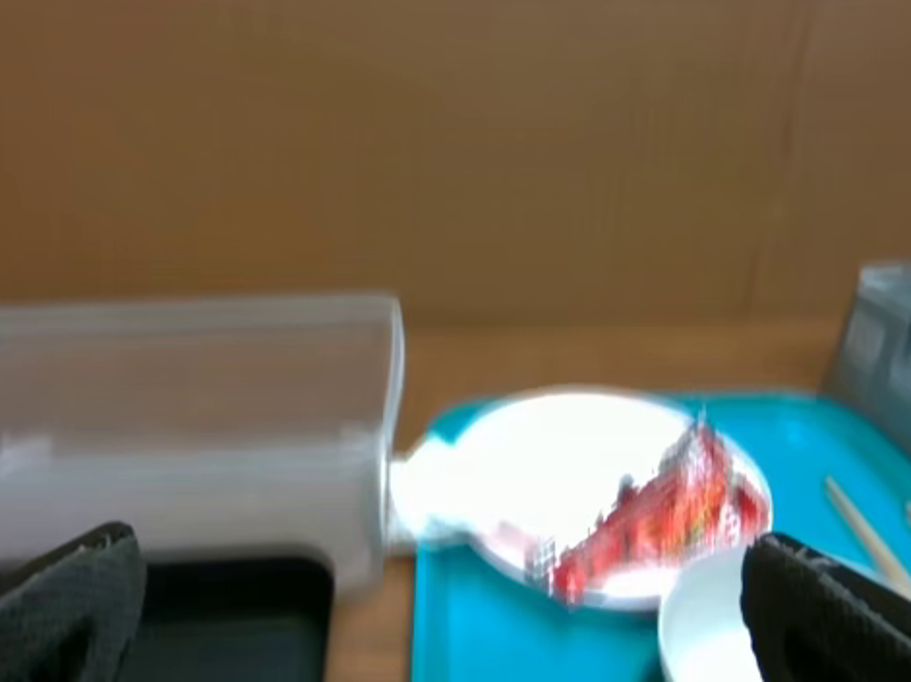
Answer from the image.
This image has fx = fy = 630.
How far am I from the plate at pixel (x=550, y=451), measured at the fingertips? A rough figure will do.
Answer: ~0.34 meters
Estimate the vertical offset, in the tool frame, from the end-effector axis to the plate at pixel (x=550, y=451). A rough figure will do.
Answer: down: 0.19 meters
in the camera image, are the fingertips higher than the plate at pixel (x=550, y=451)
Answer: no
